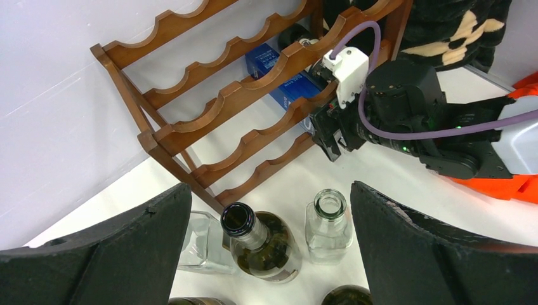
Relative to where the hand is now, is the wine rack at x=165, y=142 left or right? Left.
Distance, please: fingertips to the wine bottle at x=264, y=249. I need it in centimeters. Approximately 16.2 centimetres.
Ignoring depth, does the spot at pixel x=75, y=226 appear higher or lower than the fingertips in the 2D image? Lower.
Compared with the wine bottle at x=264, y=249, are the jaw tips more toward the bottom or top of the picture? Top.
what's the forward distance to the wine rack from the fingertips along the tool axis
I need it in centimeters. Approximately 13.1 centimetres.
